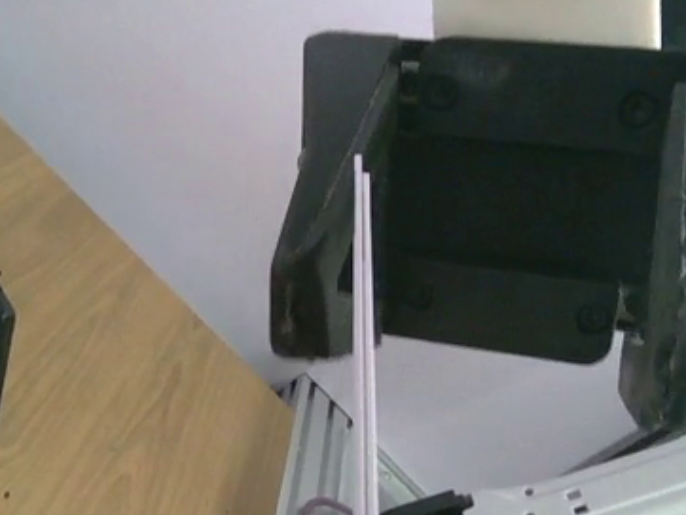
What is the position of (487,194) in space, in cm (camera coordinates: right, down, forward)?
(3.2, -1.4, 16.3)

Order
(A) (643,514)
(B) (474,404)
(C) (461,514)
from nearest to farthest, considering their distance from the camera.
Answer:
(A) (643,514) → (C) (461,514) → (B) (474,404)

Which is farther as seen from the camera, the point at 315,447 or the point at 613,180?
the point at 315,447

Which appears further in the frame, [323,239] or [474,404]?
[474,404]

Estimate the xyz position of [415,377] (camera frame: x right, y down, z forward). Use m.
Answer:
(0.073, 0.121, 0.734)

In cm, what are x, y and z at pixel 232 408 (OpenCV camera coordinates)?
(-9.1, 12.5, 61.1)

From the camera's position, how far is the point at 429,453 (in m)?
0.769

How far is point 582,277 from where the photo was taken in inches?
6.31

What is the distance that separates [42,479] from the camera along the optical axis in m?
0.405

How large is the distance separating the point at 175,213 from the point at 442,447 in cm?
36.1

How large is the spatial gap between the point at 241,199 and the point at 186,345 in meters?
0.139

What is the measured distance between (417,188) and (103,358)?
1.322 ft

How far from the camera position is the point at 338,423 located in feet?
2.458

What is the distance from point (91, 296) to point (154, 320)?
0.207 feet

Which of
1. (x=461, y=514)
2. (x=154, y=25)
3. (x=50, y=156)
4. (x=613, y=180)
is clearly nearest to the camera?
(x=613, y=180)

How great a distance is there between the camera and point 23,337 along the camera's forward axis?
465 mm

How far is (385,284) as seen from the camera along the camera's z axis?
0.171 metres

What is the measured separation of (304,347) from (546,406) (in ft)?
2.230

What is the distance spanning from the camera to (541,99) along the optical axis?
0.151 m

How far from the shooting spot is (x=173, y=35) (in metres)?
0.615

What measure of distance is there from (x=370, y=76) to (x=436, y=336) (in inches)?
2.46

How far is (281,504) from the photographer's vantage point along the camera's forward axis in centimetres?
58.0

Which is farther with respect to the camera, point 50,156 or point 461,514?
point 50,156
